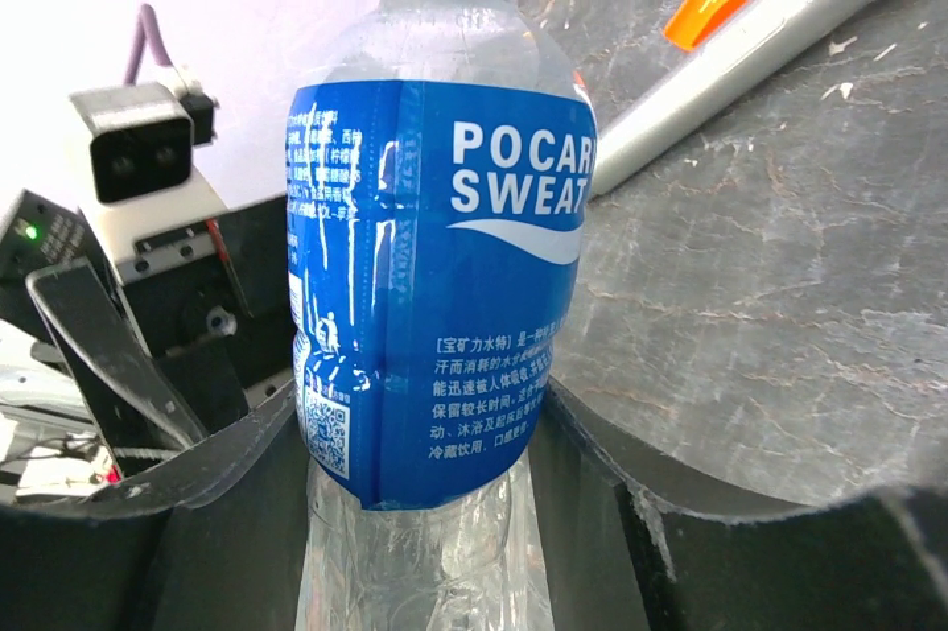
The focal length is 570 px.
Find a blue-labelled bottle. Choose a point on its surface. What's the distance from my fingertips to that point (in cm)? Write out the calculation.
Where the fingertips would meet: pixel (424, 383), depth ~ 15.0 cm
Blue-labelled bottle: pixel (442, 128), depth ~ 8.2 cm
Ahead = object depth - fingertip depth = 8.2 - 15.0 = -6.8 cm
Right of the fingertips ~ 0.3 cm
Down from the fingertips ~ -4.4 cm
Total distance = sqrt(ahead**2 + right**2 + down**2) = sqrt((-6.8)**2 + 0.3**2 + (-4.4)**2) = 8.1 cm
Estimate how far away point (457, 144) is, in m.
0.083
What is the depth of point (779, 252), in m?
0.242
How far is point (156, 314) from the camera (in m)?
0.249
